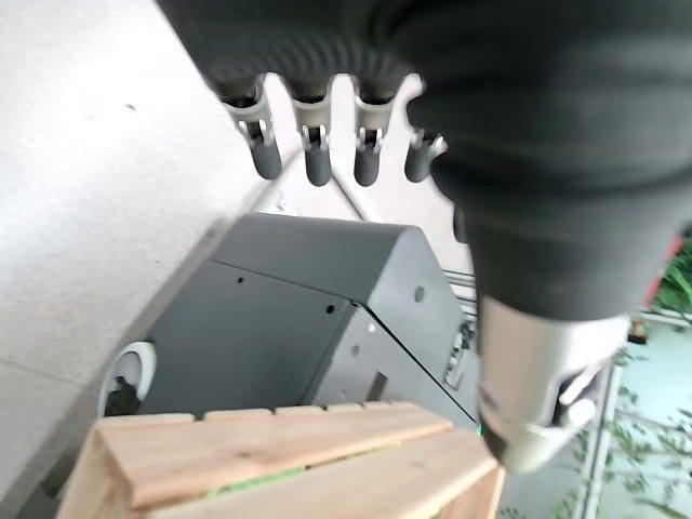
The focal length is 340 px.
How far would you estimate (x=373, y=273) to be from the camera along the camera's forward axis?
36.2cm

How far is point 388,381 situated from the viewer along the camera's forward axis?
0.393m

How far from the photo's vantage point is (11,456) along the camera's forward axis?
0.474 metres

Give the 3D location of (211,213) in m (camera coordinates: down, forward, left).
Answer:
(-0.128, 0.670, 0.281)

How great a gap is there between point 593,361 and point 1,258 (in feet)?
2.122

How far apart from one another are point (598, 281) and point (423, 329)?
0.393 metres

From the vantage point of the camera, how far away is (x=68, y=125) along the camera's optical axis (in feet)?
1.606

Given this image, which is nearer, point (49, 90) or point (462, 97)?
point (462, 97)

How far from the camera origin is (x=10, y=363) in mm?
467

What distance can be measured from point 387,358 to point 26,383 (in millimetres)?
520

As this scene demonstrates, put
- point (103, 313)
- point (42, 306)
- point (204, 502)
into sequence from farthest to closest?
point (103, 313)
point (42, 306)
point (204, 502)

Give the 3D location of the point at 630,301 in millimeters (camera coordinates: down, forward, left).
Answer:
(4, 61, -49)

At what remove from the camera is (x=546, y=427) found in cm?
8.0

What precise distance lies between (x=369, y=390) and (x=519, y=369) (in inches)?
12.14

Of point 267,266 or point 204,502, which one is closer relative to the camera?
point 204,502

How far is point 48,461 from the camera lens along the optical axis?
508 mm

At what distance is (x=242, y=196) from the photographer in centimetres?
71.7

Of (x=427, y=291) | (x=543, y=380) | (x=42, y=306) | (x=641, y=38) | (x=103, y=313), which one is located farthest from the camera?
(x=103, y=313)

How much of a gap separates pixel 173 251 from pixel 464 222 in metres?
0.658

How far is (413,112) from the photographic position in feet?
0.218

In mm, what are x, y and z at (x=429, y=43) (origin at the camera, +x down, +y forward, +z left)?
(-37, 54, -12)

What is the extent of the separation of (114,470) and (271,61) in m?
0.149

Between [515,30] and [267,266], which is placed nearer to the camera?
[515,30]
